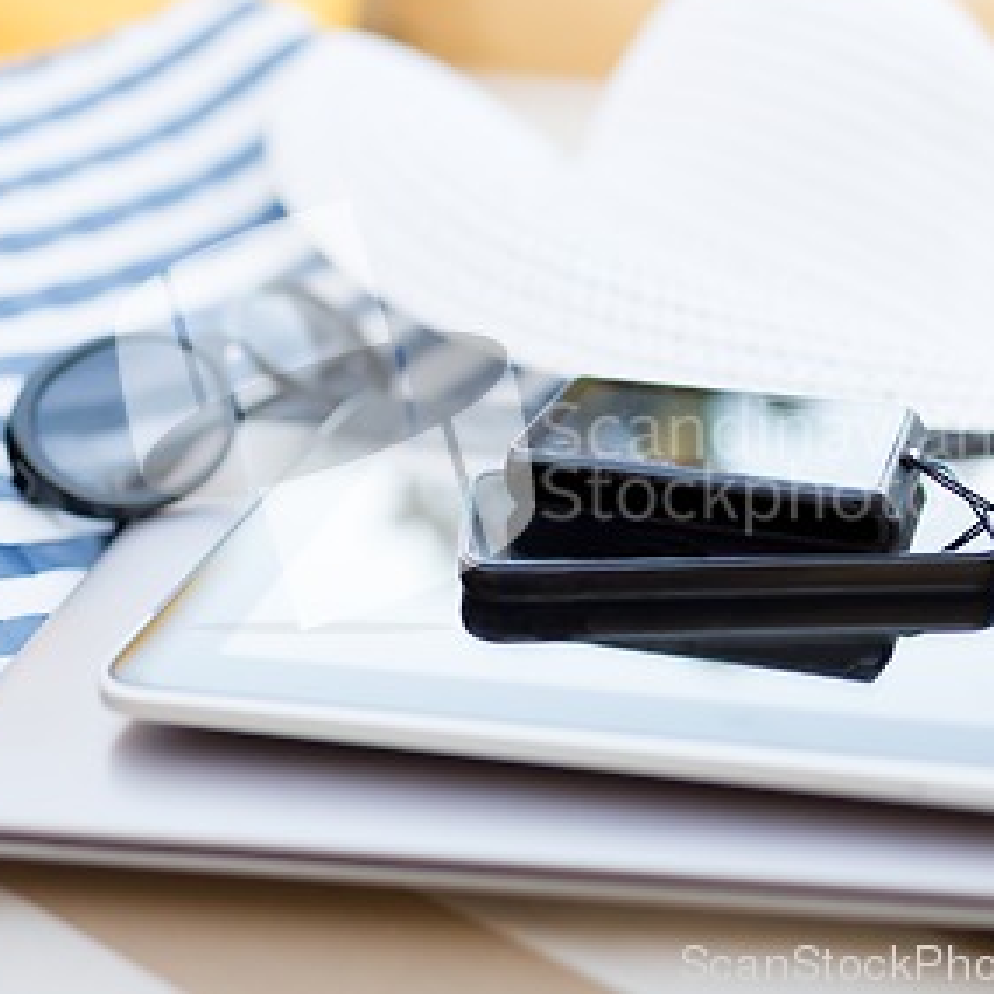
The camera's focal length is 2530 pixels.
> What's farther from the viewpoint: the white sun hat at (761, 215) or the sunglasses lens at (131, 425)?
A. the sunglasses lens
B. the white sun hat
B. the white sun hat
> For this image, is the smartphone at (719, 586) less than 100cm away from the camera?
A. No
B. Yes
B. Yes
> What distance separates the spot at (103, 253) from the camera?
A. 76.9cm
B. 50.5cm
A. 76.9cm
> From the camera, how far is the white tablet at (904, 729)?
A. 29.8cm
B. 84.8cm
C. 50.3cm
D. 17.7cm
C. 50.3cm
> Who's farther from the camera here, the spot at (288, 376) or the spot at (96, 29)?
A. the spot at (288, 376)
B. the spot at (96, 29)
B. the spot at (96, 29)
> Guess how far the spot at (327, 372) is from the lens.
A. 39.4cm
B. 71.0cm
B. 71.0cm
